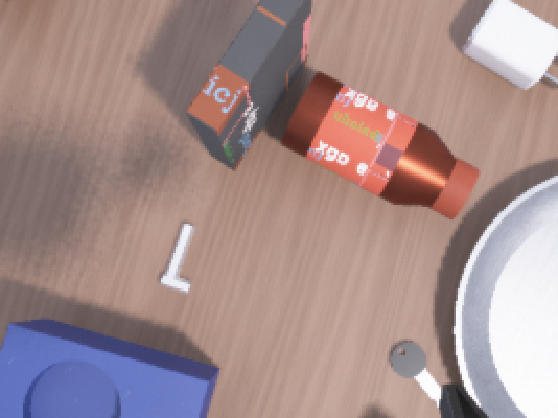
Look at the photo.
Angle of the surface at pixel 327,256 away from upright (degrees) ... 90 degrees
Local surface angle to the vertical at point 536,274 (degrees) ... 90 degrees
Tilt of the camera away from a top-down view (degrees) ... 6 degrees
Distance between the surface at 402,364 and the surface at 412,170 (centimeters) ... 11 cm
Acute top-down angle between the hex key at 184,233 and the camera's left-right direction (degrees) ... 71 degrees
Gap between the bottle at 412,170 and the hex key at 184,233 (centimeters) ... 6 cm
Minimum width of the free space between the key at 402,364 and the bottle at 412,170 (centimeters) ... 7 cm
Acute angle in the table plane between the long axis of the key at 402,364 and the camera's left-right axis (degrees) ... 43 degrees
